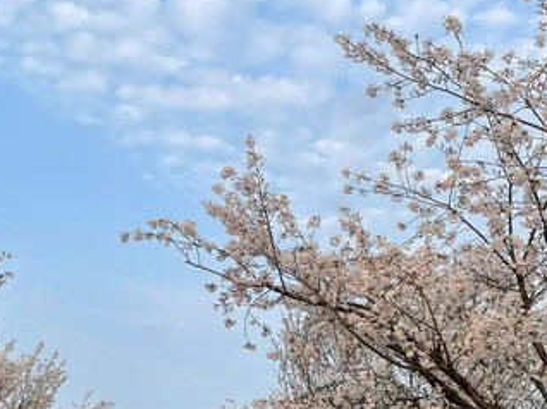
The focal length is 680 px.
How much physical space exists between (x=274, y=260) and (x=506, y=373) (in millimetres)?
2544

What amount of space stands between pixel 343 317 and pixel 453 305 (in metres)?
1.15

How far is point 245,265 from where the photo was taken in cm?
646

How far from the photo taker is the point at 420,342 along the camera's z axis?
570cm

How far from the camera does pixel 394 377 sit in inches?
296

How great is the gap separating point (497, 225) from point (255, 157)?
7.62 ft

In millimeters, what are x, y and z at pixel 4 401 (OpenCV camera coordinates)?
(-7133, 5215, 17109)

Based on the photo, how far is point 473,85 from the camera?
6.48 m

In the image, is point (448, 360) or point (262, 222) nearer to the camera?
point (448, 360)

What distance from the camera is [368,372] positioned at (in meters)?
6.96

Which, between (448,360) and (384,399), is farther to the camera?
(384,399)

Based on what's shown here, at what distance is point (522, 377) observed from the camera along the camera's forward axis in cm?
664

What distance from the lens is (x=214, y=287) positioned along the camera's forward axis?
21.5 ft

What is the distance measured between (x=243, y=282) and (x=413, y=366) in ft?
5.43

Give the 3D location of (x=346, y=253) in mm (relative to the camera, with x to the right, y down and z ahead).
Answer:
(697, 488, 6726)

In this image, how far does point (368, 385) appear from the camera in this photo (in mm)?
6946

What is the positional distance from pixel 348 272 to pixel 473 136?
1.67 metres

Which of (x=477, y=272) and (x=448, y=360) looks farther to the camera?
(x=477, y=272)

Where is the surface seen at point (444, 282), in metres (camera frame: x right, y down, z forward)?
(1.58, 0.74, 6.54)

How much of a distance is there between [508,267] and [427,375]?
4.71ft

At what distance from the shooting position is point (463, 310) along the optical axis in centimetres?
669
